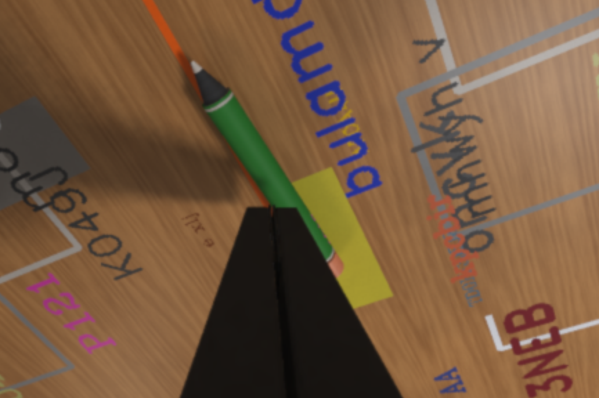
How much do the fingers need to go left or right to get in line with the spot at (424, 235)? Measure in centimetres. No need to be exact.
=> Right by 6 cm
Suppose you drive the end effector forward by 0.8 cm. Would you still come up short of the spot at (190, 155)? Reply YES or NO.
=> YES
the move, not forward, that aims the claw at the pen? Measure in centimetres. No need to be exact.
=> Left by 0 cm and up by 2 cm
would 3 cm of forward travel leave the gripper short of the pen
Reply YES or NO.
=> NO
